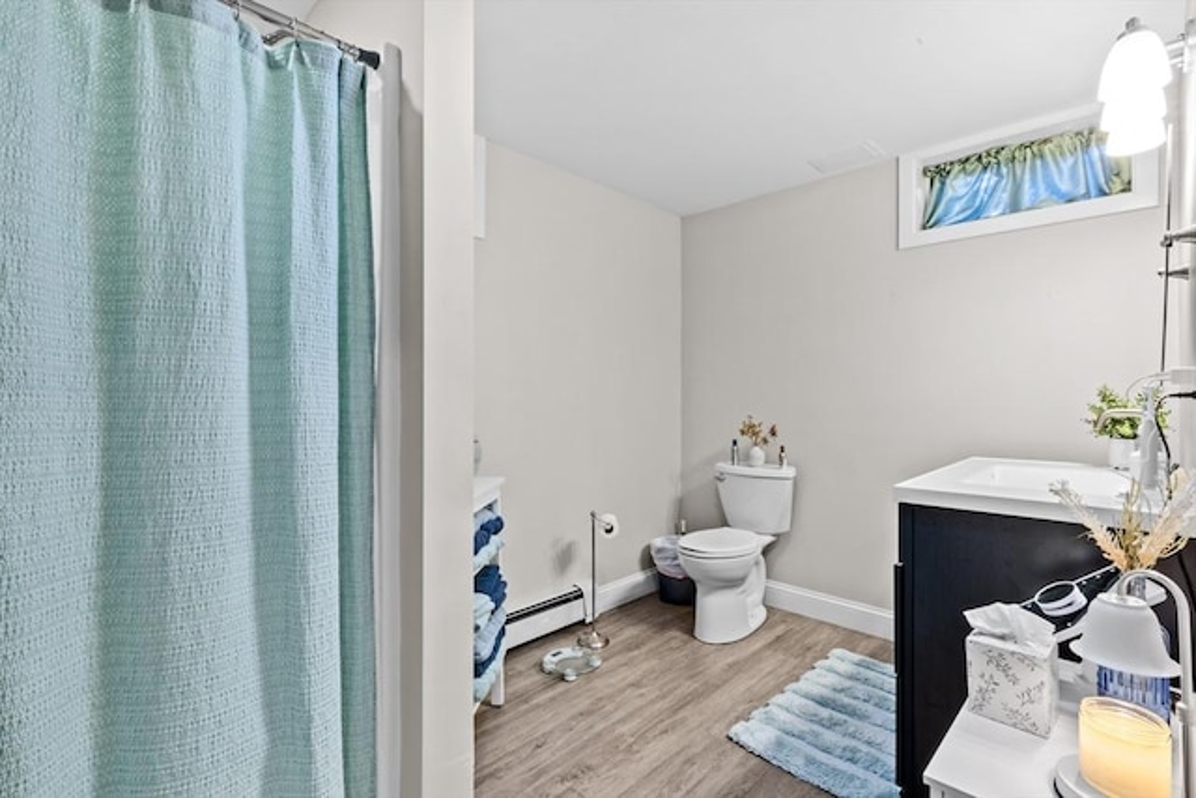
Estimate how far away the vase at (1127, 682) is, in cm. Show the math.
Opposite edges: (1139, 580), (1139, 706)
Actual size ≈ 23.2 cm
Size in the image = 706 − 580 = 126 px
Focal length ≈ 550 px
Depth = focal length × actual size ÷ size in the image = 550 × 23.2 ÷ 126 = 101.3 cm
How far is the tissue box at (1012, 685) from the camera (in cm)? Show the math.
Opposite edges: (969, 635), (1046, 737)
Actual size ≈ 25.5 cm
Size in the image = √((1046 − 969)² + (737 − 635)²) = 128 px
Depth = focal length × actual size ÷ size in the image = 550 × 25.5 ÷ 128 = 109.6 cm
